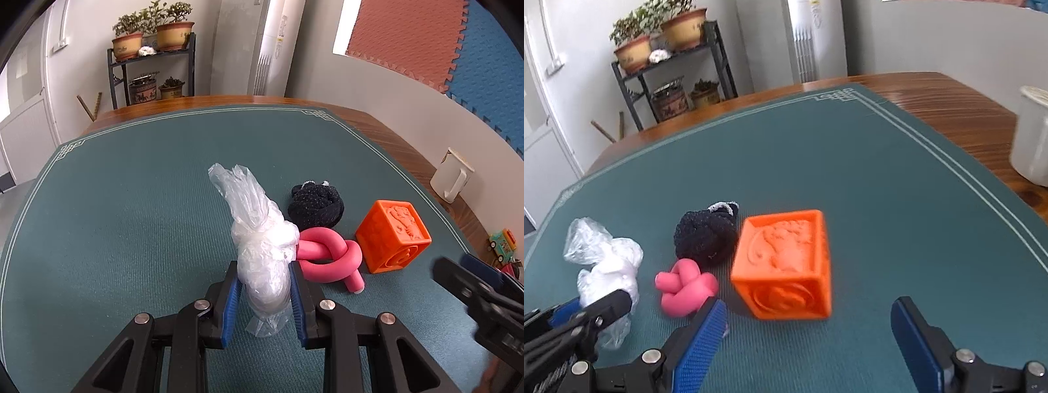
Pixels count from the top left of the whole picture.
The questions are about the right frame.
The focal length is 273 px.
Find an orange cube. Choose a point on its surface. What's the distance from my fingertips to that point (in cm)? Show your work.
Where the fingertips would meet: pixel (809, 302), depth ≈ 12.9 cm
Orange cube: pixel (785, 266), depth ≈ 14.6 cm
Forward = object depth − fingertip depth = 14.6 − 12.9 = 1.7 cm
Right of the fingertips ≈ -1.3 cm
Down from the fingertips ≈ -1.6 cm
Total distance = √(forward² + right² + down²) = √(1.7² + (-1.3)² + (-1.6)²) = 2.7 cm
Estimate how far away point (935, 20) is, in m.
0.507
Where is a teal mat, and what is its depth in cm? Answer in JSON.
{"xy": [858, 201], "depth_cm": 25.0}
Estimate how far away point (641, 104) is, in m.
1.406
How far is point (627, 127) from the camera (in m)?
1.557
